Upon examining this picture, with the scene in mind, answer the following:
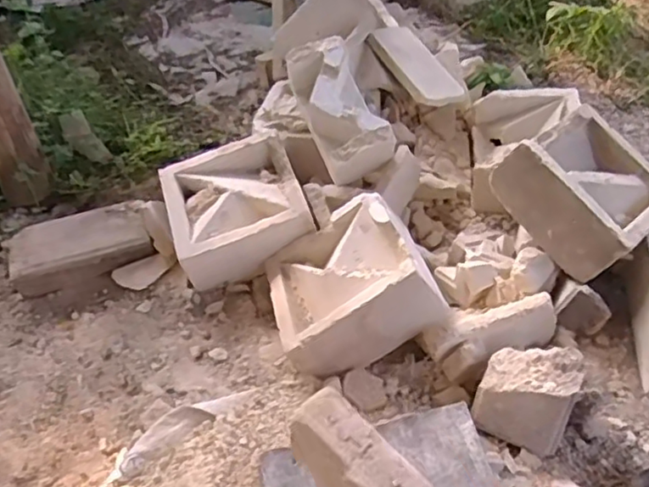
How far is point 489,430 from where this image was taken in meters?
0.747

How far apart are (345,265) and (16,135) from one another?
598mm

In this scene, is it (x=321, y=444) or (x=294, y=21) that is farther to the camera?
(x=294, y=21)

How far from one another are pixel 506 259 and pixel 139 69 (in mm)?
962

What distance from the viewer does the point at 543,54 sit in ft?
4.322

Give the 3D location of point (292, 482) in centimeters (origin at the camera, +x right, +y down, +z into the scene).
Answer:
(-3.4, 25.7, 67.9)

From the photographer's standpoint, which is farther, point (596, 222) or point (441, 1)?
point (441, 1)

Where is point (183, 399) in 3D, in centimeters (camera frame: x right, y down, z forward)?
(-18.0, 20.0, 81.6)

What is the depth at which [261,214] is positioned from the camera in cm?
95.0

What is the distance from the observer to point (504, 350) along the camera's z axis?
0.769 metres

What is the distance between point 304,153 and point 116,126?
37.6 cm

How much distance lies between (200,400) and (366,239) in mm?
303

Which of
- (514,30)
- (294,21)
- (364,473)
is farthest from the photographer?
(514,30)

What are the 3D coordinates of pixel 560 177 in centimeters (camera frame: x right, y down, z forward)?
(30.8, -8.6, 80.8)

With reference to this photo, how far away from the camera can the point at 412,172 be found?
3.344 feet

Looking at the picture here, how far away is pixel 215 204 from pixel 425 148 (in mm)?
399

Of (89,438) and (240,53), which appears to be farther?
(240,53)

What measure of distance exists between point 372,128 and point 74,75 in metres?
0.591

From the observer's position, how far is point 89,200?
1117mm

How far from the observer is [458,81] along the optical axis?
1.150 meters

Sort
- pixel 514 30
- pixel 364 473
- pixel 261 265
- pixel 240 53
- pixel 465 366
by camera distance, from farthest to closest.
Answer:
pixel 240 53 > pixel 514 30 > pixel 261 265 > pixel 465 366 > pixel 364 473

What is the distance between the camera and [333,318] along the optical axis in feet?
2.545

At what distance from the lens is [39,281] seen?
0.959 metres
